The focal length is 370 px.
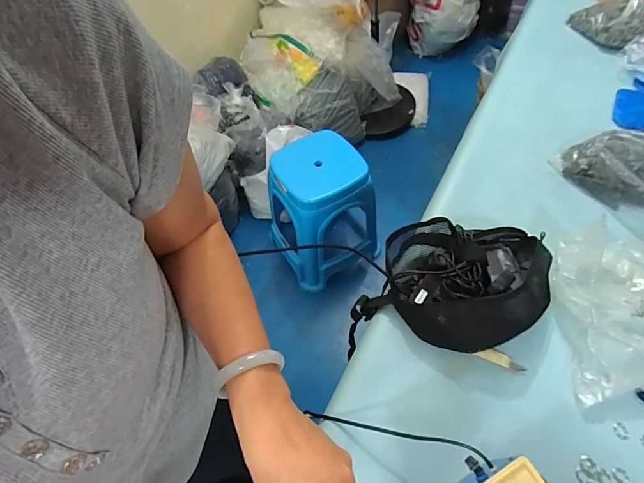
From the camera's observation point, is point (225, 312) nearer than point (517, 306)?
Yes

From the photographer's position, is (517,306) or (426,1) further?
(426,1)

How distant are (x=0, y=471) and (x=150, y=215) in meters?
0.158

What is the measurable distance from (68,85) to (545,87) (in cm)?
105.3

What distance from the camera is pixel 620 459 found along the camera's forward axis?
1.574 feet

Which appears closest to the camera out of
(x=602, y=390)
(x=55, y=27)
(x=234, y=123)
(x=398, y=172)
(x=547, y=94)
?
(x=55, y=27)

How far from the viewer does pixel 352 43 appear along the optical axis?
152.4cm

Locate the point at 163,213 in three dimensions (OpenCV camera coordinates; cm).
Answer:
(-11.5, -2.0, 27.1)

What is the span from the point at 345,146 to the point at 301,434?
1008 mm

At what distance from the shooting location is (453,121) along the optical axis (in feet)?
5.466

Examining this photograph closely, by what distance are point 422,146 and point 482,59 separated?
486 millimetres

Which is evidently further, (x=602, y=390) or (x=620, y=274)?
(x=620, y=274)

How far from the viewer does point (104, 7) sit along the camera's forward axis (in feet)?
0.558

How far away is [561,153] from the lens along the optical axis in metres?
0.764

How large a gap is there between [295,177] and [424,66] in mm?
1414

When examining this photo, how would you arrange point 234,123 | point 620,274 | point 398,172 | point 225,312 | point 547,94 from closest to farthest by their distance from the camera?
point 225,312, point 620,274, point 547,94, point 234,123, point 398,172

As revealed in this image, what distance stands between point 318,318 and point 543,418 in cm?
97.4

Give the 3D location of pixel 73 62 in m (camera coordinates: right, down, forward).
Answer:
(-0.109, -0.078, 0.163)

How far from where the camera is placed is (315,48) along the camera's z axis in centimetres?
149.3

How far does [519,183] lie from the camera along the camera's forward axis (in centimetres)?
77.4

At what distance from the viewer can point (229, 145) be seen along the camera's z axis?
1.375 m

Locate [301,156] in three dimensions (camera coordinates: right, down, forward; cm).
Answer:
(-6.4, -26.8, 117.7)

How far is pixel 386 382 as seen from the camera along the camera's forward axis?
55.4cm
